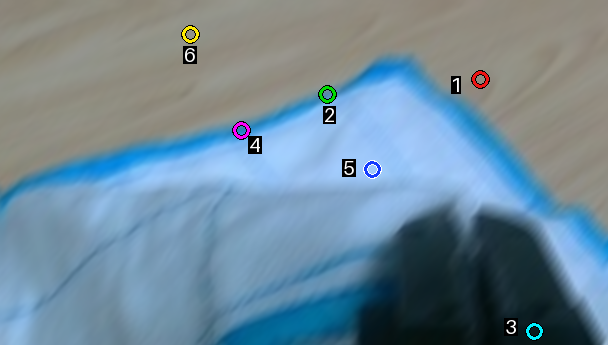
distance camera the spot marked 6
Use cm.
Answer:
About 31.2 centimeters.
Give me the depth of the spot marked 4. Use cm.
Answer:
About 26.4 centimeters.
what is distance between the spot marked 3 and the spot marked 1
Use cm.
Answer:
About 24.0 centimeters.
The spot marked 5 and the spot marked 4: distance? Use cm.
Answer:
About 5.5 centimeters.
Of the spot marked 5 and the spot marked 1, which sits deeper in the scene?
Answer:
The spot marked 1.
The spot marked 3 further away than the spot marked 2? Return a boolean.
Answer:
False
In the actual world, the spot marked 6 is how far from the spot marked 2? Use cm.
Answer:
About 7.6 centimeters.
